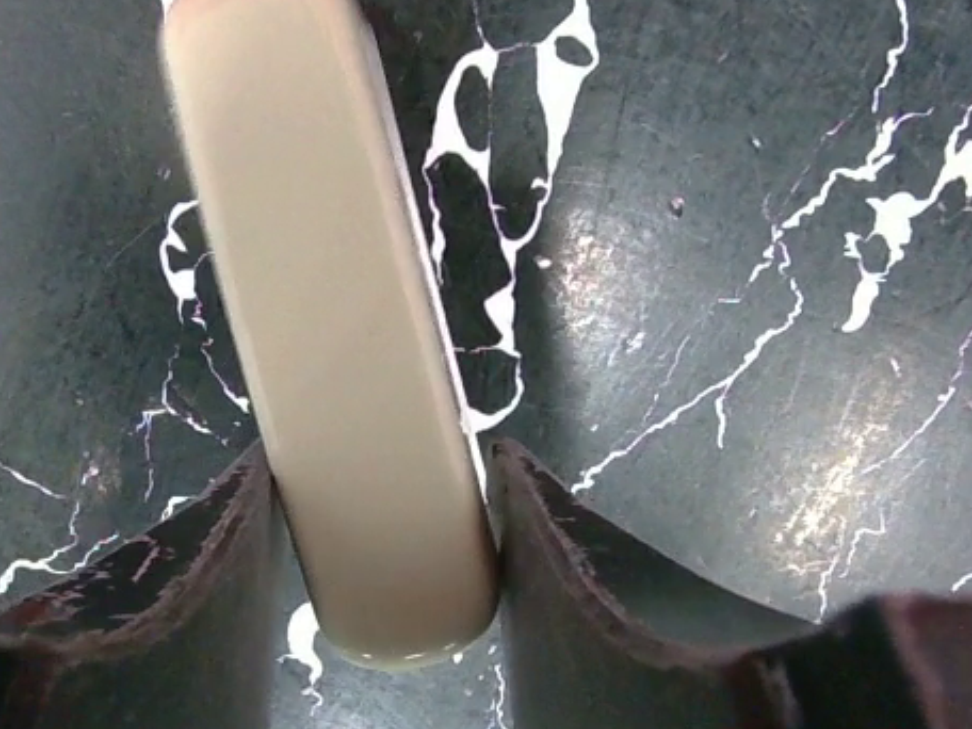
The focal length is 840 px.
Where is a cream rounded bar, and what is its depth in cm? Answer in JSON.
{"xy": [278, 90], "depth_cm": 12.0}
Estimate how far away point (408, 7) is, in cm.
14.7
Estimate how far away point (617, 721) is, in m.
0.058
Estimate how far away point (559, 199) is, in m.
0.153
